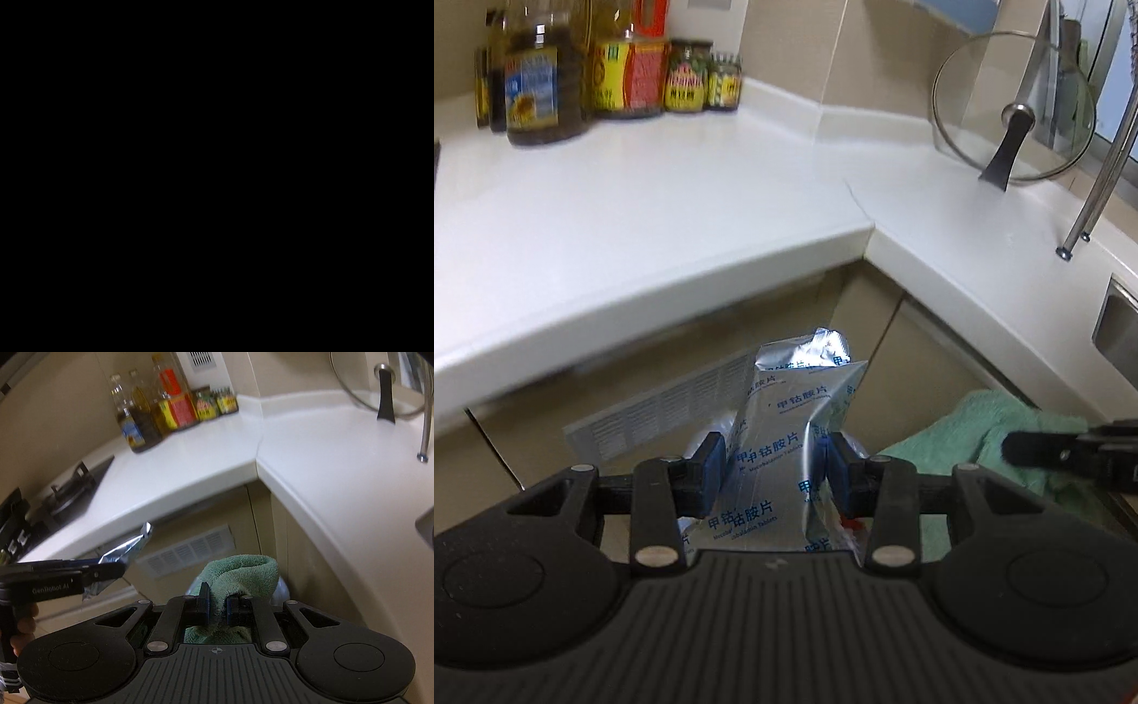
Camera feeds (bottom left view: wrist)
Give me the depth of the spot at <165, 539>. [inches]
17 inches.
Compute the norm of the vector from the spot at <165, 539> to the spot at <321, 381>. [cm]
Estimated: 63 centimeters.
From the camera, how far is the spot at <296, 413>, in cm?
Maybe 46 centimeters.
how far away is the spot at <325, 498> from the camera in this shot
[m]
About 0.22 meters from the camera.
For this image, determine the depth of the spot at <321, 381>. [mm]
Maybe 404 millimeters.
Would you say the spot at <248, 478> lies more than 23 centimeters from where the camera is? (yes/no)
Yes.
